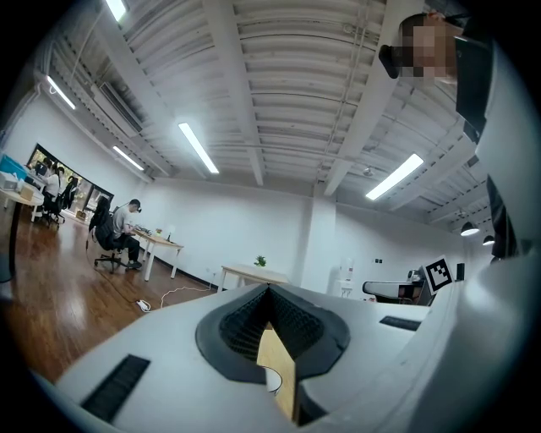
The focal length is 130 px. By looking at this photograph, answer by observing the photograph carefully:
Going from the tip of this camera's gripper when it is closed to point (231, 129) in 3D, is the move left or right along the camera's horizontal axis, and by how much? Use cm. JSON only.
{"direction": "left", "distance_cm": 72.6}

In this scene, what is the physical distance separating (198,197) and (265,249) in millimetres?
2317

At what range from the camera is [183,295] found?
5.654 feet

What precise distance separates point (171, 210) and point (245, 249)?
2.56 meters

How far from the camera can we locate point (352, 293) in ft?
7.61

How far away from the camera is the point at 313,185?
3.04 m

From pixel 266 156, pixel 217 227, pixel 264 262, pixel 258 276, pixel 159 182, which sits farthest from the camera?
pixel 159 182

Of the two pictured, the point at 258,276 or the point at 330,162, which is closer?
the point at 258,276

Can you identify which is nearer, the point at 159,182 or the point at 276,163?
the point at 276,163

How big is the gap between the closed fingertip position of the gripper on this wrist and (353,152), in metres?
2.18

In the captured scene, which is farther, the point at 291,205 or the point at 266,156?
the point at 291,205

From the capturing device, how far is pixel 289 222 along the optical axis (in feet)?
9.40

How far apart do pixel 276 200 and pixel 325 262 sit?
1742 mm

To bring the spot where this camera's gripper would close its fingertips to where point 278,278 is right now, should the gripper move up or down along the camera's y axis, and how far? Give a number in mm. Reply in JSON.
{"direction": "down", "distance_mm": 880}

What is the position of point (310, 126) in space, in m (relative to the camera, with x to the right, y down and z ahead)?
(0.621, -1.397, 1.693)

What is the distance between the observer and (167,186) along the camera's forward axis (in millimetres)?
3472

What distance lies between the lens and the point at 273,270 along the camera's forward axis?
2.61 m

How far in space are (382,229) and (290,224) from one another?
2.41 metres

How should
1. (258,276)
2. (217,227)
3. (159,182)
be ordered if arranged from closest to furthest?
(258,276), (217,227), (159,182)

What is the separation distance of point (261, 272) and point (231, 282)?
40.63 inches

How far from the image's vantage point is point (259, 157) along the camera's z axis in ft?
7.87

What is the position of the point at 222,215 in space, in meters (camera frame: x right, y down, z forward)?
(-1.171, -0.035, 3.035)

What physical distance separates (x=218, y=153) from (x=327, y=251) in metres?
3.27

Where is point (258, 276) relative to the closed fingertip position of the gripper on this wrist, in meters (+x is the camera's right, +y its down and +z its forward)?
(-0.173, 0.764, 1.525)

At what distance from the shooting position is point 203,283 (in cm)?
259.4

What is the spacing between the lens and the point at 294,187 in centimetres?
306.2

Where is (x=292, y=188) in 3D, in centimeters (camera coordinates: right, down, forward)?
(52.8, -69.7, 305.8)
